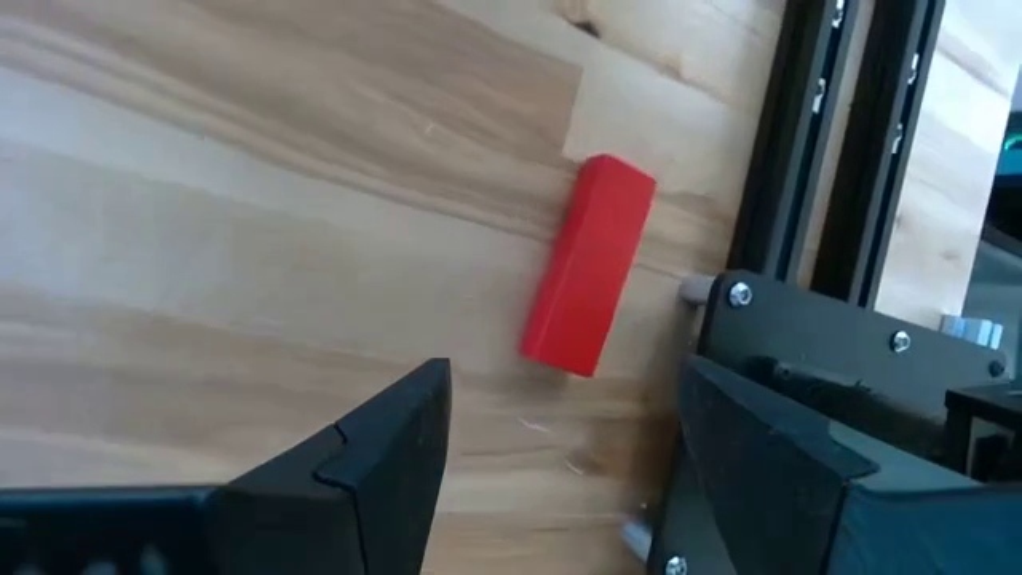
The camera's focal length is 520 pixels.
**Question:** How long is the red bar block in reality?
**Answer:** 3.0 inches

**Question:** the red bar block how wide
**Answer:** 1.1 inches

